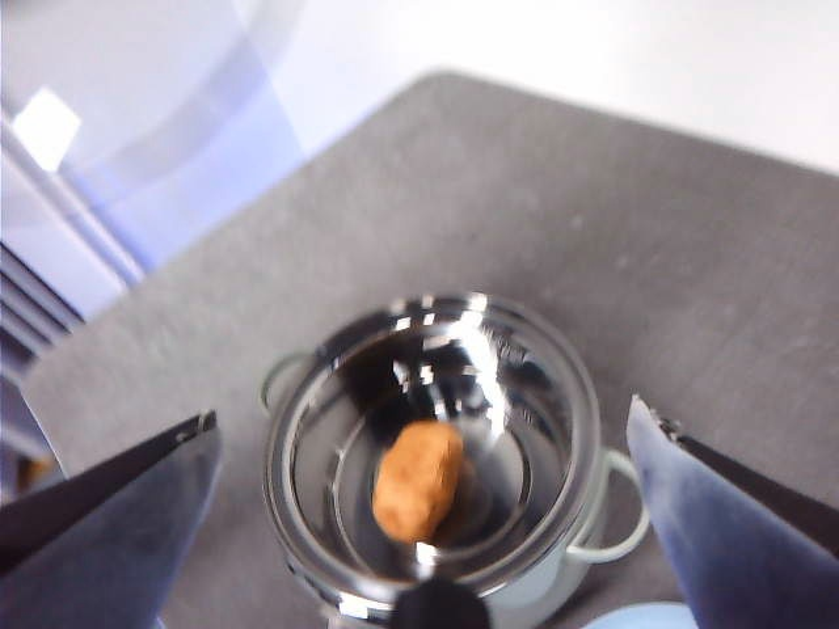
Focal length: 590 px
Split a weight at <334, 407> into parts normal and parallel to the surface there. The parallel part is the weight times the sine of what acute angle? 85 deg
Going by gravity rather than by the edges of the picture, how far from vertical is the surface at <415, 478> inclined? 81 deg
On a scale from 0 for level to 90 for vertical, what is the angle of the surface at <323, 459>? 82 deg
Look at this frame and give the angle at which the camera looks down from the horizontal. 48 deg
